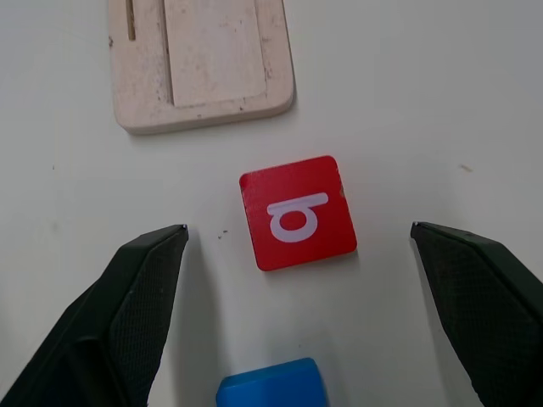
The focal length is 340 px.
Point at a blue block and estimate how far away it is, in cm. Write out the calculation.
Position in the image: (273, 383)
Opposite edges: (221, 382), (323, 382)
Size in pixels = 323 - 221 = 102 px
Real size ≈ 3.4 cm
Depth = focal length × real size / size in pixels = 340 × 3.4 / 102 = 11.3 cm
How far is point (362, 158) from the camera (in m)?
0.126
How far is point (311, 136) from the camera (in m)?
0.127
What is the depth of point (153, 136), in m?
0.127
